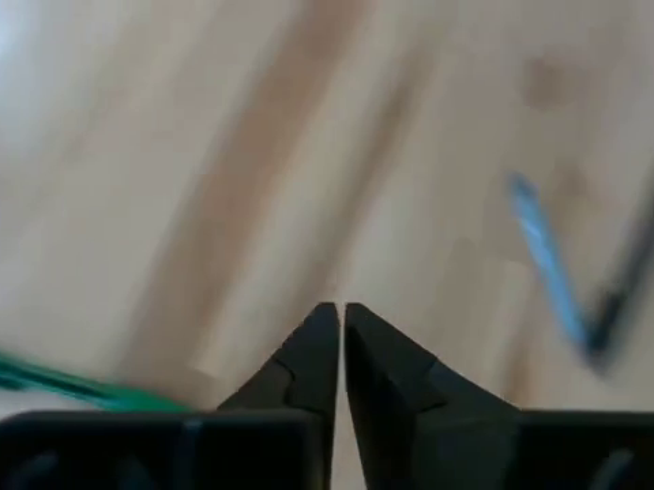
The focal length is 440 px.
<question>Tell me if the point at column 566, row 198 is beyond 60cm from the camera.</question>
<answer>no</answer>
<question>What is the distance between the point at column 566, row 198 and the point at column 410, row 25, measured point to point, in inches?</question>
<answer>5.5in</answer>
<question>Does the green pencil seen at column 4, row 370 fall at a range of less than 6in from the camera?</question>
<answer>no</answer>
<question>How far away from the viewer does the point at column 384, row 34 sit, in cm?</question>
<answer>27.1cm</answer>
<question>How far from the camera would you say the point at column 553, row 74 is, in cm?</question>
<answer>27.5cm</answer>
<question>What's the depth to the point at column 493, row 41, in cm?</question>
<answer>27.8cm</answer>
